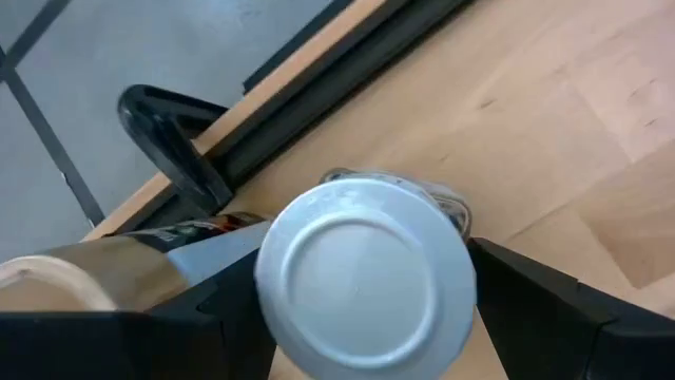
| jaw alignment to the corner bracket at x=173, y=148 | Left 9 cm and up 2 cm |
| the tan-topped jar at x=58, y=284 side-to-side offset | Left 8 cm |
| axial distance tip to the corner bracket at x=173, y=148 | 7 cm |
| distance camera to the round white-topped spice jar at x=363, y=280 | 8 cm |
